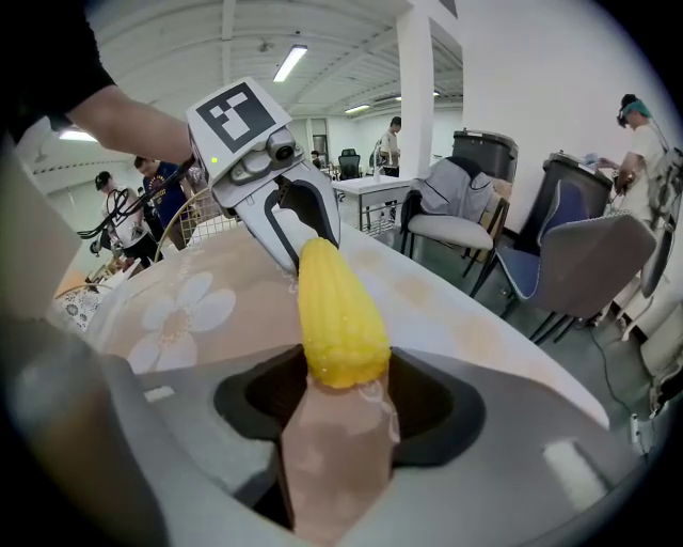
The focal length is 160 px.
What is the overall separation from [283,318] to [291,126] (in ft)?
18.91

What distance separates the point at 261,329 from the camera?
0.451 ft

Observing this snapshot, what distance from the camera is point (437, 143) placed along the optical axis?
3681 mm

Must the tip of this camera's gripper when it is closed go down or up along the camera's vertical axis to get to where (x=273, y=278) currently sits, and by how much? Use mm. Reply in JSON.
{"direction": "up", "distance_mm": 42}

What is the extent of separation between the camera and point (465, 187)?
77.3 cm

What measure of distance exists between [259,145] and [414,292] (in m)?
0.20

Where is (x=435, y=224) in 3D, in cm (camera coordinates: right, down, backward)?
(46.6, -23.6, -76.8)

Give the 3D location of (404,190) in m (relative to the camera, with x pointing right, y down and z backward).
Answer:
(0.582, -0.794, -1.473)

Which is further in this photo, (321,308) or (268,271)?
(268,271)

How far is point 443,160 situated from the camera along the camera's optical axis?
2.570ft

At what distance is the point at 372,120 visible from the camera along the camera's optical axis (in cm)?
402.7

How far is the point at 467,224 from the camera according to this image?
76.9 centimetres

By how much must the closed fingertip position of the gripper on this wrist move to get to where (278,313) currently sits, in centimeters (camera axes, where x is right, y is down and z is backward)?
(-6.2, -0.9, -4.5)

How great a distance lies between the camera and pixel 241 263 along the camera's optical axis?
222mm

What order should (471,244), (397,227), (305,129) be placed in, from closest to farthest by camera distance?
(471,244) → (397,227) → (305,129)

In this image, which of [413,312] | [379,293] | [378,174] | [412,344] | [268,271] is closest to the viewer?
[412,344]

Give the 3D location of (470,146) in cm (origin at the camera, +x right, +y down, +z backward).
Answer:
(104.1, -104.0, -96.3)

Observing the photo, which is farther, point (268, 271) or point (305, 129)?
point (305, 129)

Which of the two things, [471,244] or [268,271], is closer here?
[268,271]

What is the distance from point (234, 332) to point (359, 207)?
1318 mm

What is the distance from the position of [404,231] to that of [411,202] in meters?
0.16

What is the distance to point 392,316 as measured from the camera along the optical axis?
139 millimetres

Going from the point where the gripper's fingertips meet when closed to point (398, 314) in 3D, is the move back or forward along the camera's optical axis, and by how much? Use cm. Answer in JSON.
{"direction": "forward", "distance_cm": 3.4}

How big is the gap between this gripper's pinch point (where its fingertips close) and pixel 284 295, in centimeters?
9.3

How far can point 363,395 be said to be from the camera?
0.09 m

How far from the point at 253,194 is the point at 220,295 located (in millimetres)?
130

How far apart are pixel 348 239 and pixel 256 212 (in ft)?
0.47
